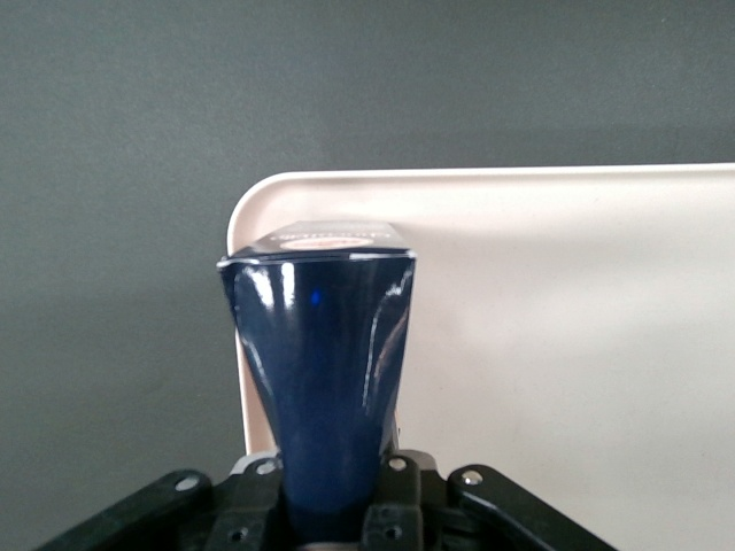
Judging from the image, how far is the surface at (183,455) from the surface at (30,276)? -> I get 5.1 in.
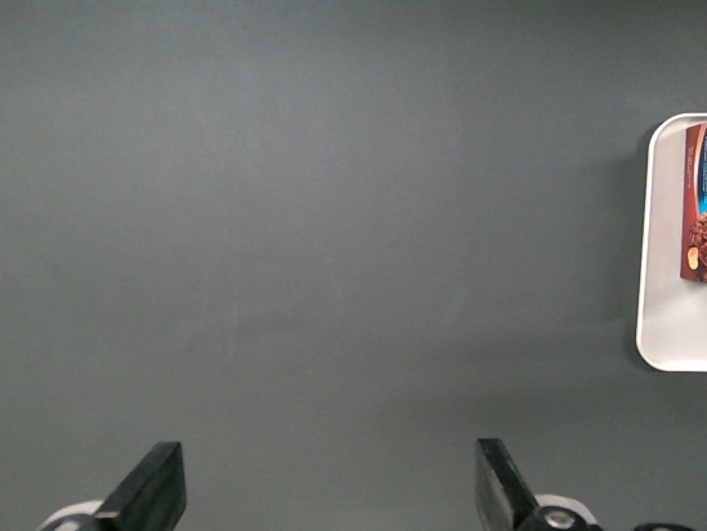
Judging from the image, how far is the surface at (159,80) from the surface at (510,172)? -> I get 14.5 in.
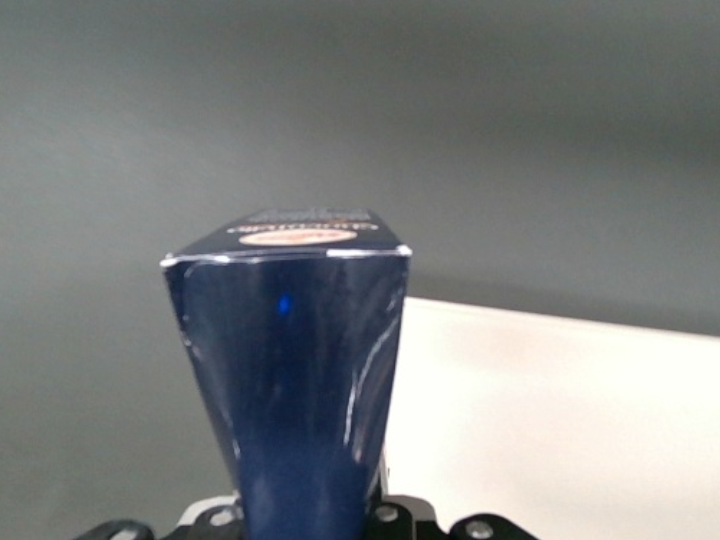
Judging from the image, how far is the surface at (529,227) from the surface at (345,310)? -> I get 13.8 in.
